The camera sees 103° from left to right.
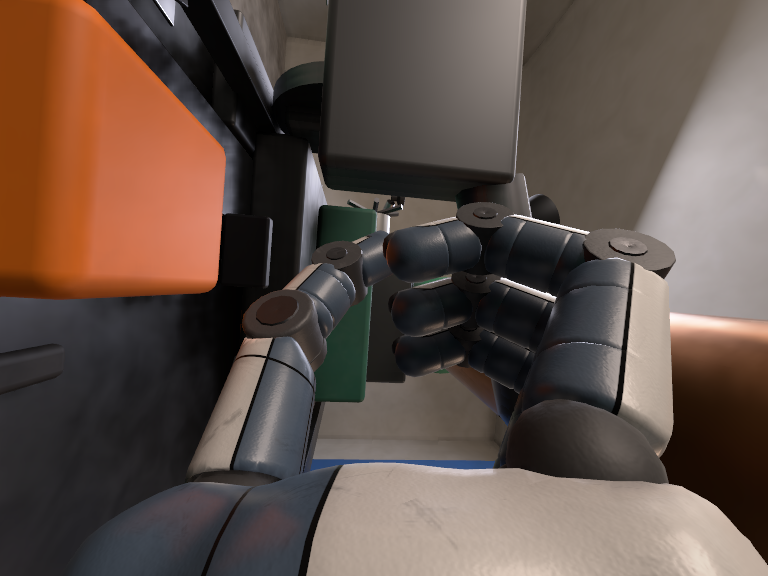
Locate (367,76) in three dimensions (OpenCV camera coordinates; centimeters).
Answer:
(-1.4, -18.0, 26.1)

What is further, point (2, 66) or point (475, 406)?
point (475, 406)

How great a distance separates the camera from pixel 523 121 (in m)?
4.253

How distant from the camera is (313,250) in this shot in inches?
23.13

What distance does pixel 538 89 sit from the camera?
3939 mm

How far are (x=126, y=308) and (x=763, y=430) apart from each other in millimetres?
401

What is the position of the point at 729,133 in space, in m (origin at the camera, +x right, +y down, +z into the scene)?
(2.096, -0.937, 1.861)

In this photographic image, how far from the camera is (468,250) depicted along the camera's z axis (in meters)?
0.084

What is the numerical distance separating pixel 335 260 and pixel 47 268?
7.6 centimetres

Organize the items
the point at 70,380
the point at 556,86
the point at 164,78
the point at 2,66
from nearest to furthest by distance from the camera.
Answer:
1. the point at 2,66
2. the point at 70,380
3. the point at 164,78
4. the point at 556,86

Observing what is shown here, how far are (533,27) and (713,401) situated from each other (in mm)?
5096

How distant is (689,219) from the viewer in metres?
2.051

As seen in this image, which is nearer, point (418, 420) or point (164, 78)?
point (164, 78)

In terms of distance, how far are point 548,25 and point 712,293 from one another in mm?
3665

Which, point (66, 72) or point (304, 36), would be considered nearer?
point (66, 72)

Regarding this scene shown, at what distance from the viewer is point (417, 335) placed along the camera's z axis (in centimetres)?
10.0

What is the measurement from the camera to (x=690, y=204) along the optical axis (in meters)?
2.051

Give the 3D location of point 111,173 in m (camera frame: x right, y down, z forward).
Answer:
(-0.079, -0.033, 0.089)

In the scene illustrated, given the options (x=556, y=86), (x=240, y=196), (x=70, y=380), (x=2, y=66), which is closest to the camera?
(x=2, y=66)

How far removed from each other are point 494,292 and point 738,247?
2.643m

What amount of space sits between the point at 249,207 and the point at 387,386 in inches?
162.91

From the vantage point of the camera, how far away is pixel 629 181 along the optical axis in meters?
2.525

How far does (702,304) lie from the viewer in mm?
1942
